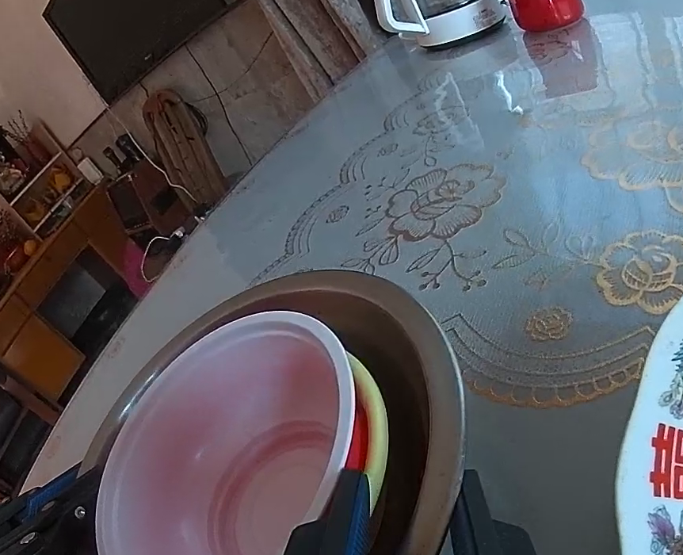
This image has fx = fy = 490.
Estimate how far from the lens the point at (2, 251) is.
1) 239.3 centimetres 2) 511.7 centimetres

1)

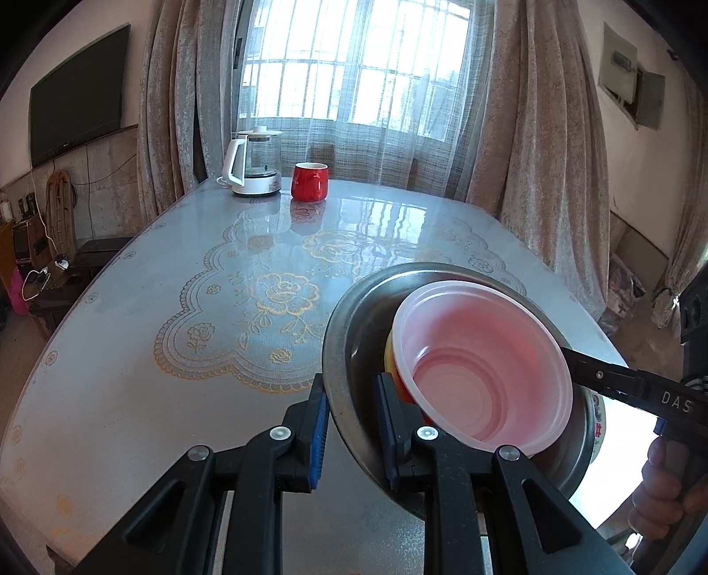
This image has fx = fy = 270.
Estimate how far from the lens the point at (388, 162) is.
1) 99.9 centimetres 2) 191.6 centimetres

1)

